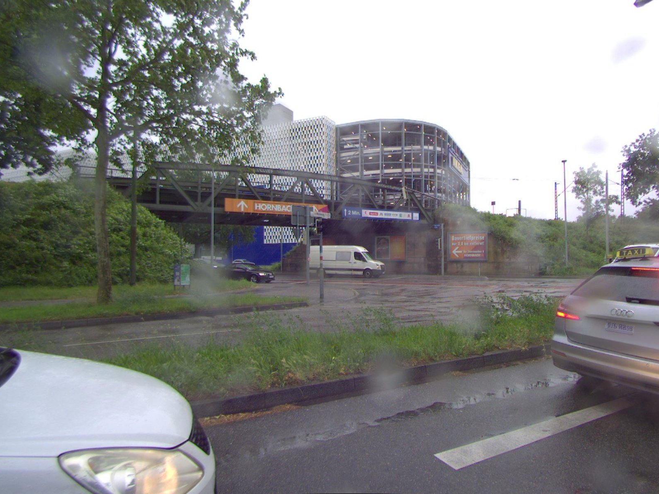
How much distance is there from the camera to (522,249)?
3752 cm

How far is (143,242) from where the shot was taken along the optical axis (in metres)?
23.6

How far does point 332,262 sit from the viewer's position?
3406 centimetres

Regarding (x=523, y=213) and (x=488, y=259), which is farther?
(x=523, y=213)

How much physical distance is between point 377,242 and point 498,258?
12.6 m

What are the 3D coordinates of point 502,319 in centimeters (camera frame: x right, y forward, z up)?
(295, 673, -118)

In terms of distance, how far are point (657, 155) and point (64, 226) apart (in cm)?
6570

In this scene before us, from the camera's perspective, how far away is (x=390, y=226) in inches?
1785

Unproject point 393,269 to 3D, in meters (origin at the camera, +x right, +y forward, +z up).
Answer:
(6.89, 42.69, -2.35)

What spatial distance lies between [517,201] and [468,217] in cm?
1213

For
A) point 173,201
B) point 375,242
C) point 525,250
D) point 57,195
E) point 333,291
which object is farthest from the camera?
point 375,242

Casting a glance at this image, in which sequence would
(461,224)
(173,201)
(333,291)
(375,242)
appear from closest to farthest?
(333,291), (173,201), (461,224), (375,242)

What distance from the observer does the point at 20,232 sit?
2260 centimetres

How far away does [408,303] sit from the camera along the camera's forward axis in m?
13.1

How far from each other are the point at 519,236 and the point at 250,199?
25.6 meters

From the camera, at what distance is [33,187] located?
2586 cm

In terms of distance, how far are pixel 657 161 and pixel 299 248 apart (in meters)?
48.9

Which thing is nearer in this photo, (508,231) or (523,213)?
(508,231)

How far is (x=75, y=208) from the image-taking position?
81.6ft

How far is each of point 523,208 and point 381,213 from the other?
19781mm

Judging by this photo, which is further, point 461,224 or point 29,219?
point 461,224

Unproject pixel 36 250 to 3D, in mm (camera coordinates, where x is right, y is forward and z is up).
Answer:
(-14444, 21024, -182)

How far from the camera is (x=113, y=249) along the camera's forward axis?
2257cm
